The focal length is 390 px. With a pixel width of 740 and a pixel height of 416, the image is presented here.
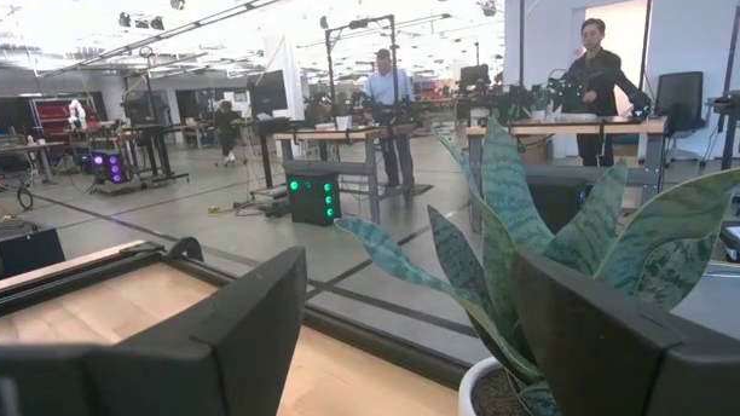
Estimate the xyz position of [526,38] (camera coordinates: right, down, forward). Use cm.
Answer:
(176.2, -191.3, 434.3)

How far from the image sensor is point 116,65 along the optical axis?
466.3 centimetres

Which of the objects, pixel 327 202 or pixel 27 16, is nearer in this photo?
pixel 327 202

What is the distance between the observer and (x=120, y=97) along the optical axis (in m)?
4.70

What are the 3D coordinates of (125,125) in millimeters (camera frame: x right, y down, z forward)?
(-2911, -984, 4595)

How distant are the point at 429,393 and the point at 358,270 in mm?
2294

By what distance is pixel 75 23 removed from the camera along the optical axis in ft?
14.43

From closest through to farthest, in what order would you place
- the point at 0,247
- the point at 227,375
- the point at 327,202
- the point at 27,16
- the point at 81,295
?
1. the point at 227,375
2. the point at 81,295
3. the point at 0,247
4. the point at 327,202
5. the point at 27,16

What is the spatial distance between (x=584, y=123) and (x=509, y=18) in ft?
8.01

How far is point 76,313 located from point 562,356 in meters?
0.67

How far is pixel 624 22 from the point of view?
3.92m

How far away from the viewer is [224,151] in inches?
193.81

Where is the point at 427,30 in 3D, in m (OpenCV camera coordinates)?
(0.700, -2.162, 4.725)

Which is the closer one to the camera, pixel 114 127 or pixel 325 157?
pixel 325 157

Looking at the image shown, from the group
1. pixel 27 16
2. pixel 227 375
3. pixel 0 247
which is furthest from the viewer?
pixel 27 16

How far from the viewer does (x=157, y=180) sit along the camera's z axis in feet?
15.84

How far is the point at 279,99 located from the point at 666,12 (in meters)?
3.90

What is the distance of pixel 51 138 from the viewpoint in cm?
450.1

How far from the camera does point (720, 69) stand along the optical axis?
12.105 feet

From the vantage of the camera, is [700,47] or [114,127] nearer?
[700,47]

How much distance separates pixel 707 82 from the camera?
374.2 cm

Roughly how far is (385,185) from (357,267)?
1.42 metres

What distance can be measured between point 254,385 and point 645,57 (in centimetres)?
493.8
